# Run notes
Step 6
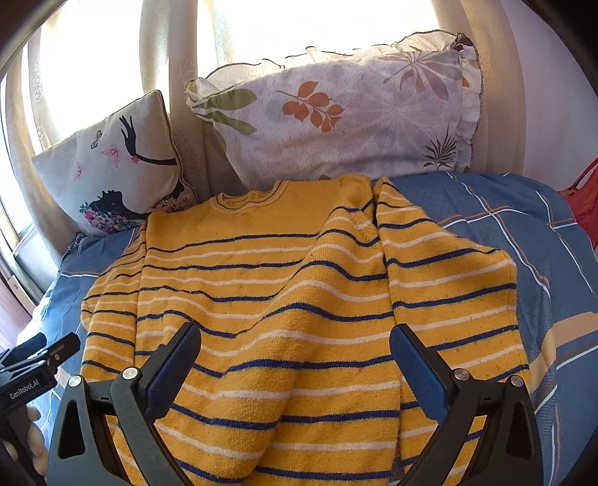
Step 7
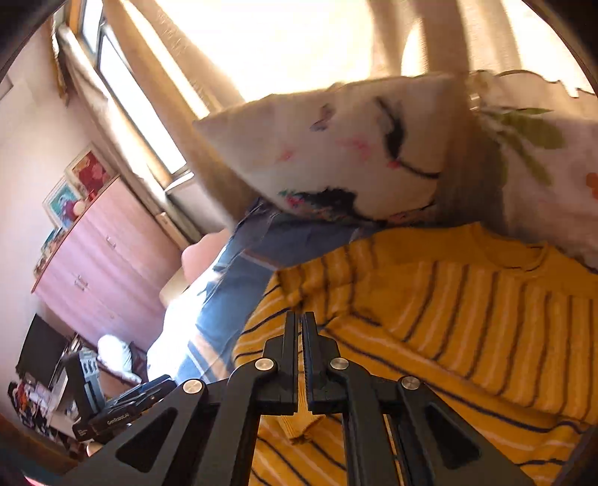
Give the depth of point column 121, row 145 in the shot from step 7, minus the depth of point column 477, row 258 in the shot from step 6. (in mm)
796 millimetres.
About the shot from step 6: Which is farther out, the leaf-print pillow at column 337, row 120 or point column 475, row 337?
The leaf-print pillow at column 337, row 120.
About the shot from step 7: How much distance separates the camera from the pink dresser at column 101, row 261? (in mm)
Roughly 1210 millimetres.
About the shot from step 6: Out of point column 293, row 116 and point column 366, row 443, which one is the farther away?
Point column 293, row 116.
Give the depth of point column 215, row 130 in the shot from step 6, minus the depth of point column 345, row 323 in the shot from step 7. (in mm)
47 millimetres.
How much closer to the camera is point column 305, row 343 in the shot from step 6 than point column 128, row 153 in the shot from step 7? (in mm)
853 millimetres.
